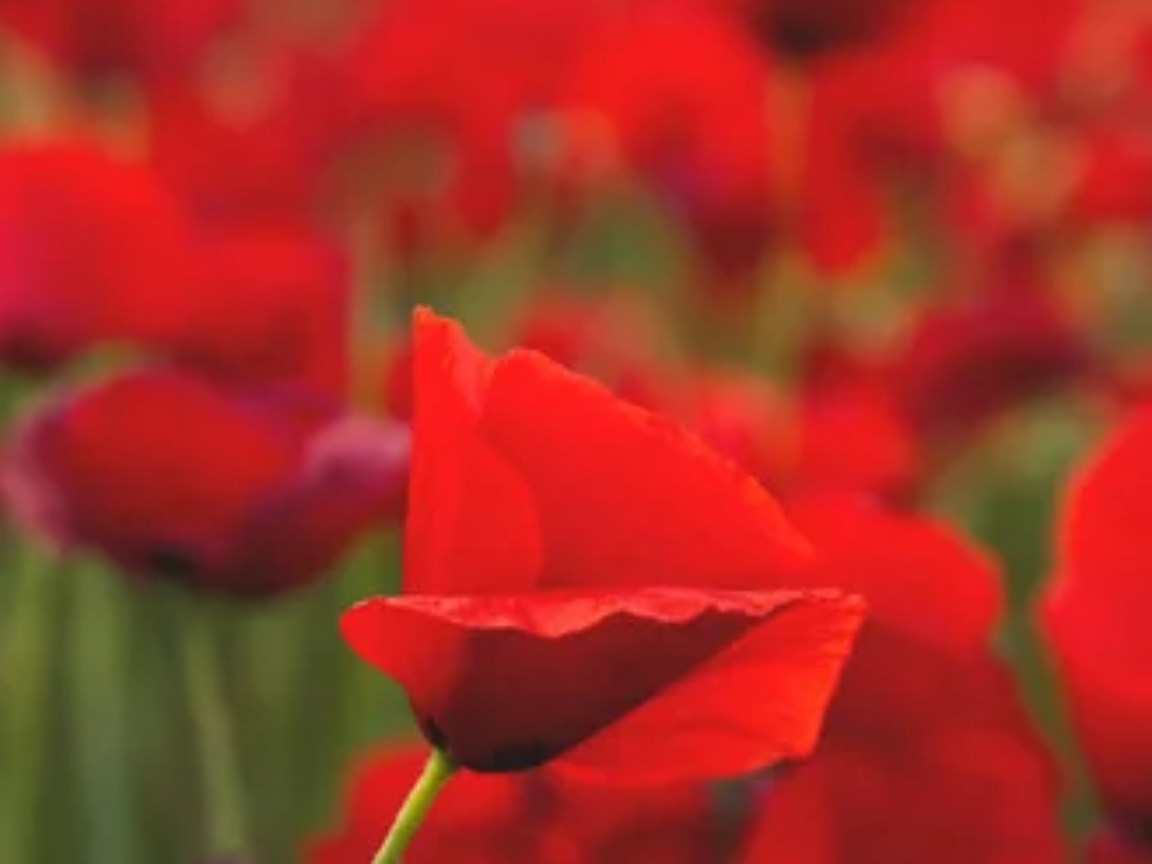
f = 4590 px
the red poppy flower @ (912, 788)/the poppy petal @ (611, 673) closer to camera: The poppy petal
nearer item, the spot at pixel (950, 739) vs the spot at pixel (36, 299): The spot at pixel (950, 739)
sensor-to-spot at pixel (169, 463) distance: 55.9 centimeters
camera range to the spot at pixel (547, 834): 50.7 centimeters
